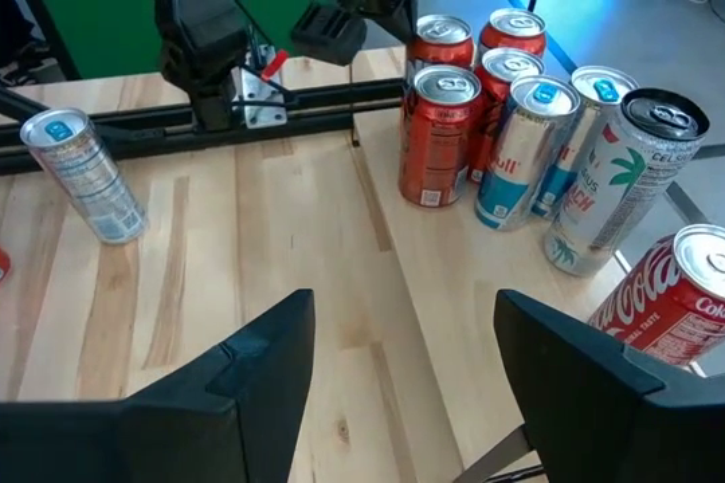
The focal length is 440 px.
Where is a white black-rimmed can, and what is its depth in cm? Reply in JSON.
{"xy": [59, 136], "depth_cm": 35.7}
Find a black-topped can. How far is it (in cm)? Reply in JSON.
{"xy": [650, 140], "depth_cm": 26.7}
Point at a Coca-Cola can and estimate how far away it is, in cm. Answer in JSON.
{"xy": [692, 295], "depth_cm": 23.9}
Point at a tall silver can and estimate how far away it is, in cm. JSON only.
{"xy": [602, 85], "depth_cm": 33.3}
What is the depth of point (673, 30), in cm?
244.7
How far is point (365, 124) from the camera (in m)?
0.509
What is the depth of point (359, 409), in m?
0.356
